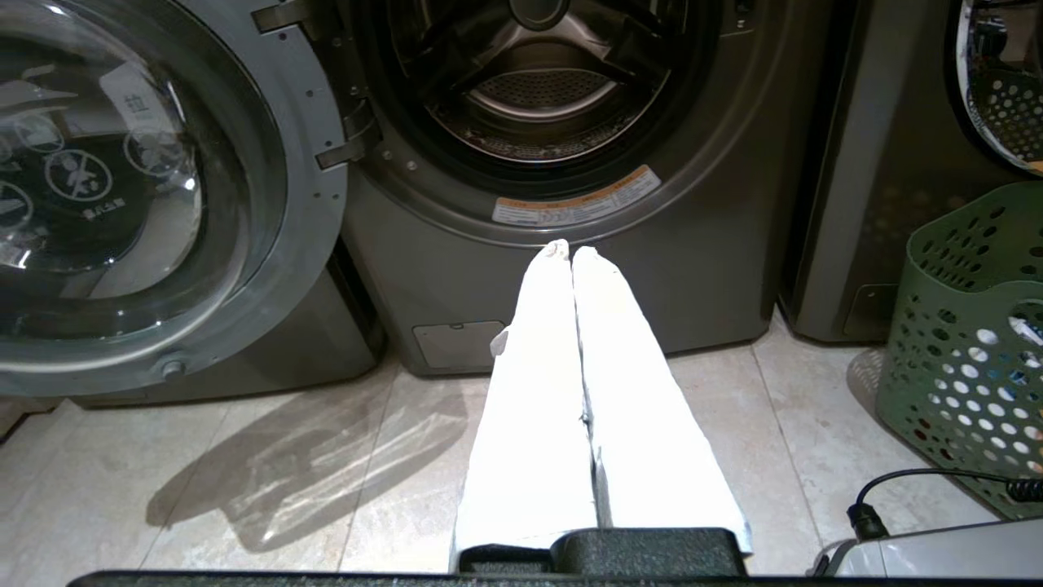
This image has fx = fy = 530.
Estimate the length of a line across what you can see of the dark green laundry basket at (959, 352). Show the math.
Actual size ~ 33.3 cm
Edges: (959, 209), (959, 467)
Size in pixels = 467 - 209 = 258 px
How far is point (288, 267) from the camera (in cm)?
66.1
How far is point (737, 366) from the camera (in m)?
0.917
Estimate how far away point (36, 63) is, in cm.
48.6
